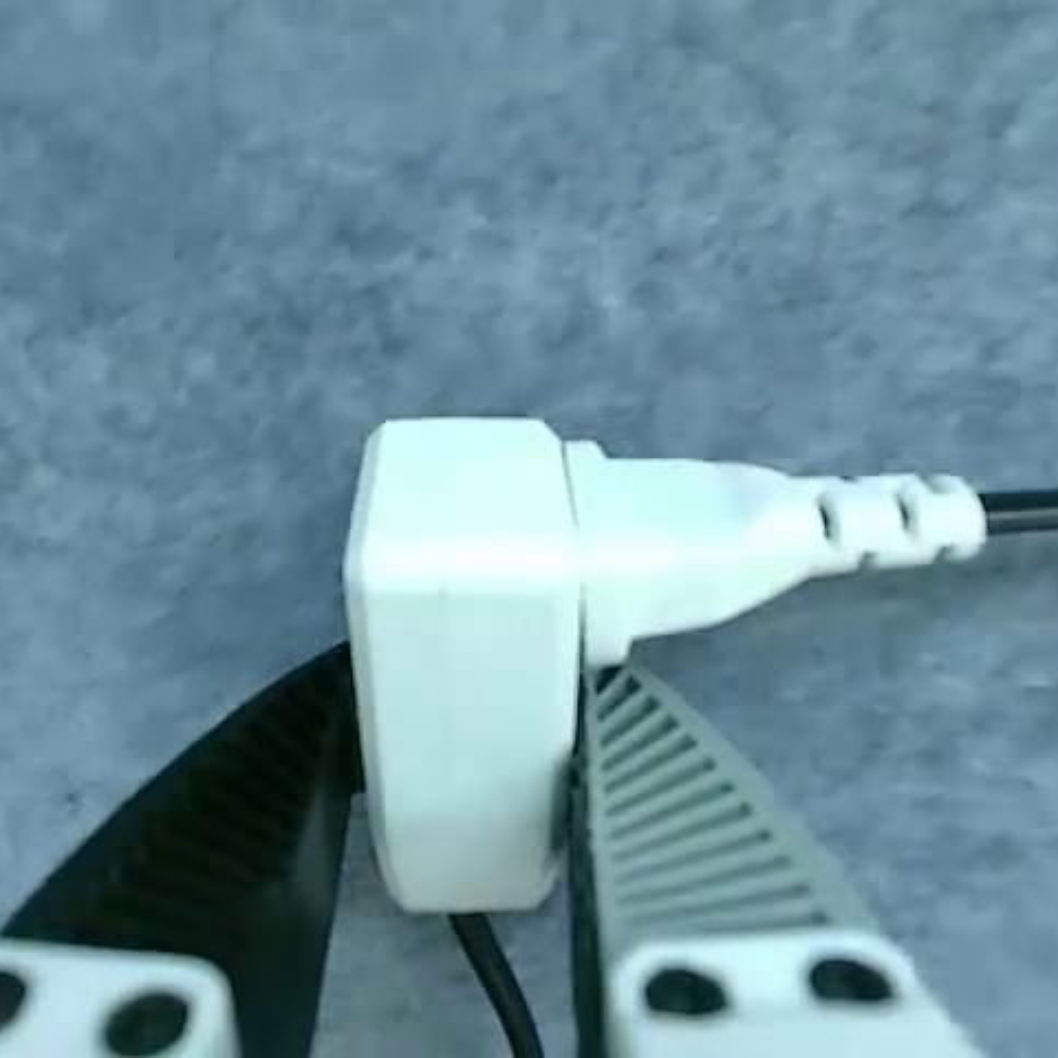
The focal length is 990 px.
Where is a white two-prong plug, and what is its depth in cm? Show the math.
Location: (724, 543)
Opposite edges: (580, 553), (984, 511)
Apparent size = √((984 − 580)² + (553 − 511)²) = 406 px
True size ≈ 3.9 cm
Depth = focal length × true size ÷ apparent size = 990 × 3.9 ÷ 406 = 9.5 cm
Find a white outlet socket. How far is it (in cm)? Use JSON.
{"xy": [459, 642], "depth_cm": 9.4}
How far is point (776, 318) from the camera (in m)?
0.105
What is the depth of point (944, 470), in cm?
10.6
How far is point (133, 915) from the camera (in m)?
0.083
